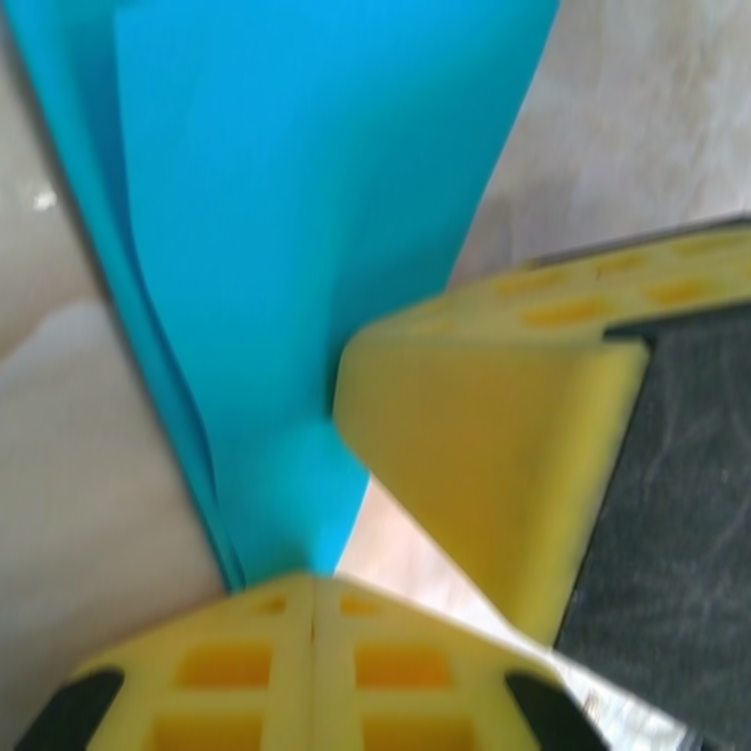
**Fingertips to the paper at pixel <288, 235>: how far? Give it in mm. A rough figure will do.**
55 mm

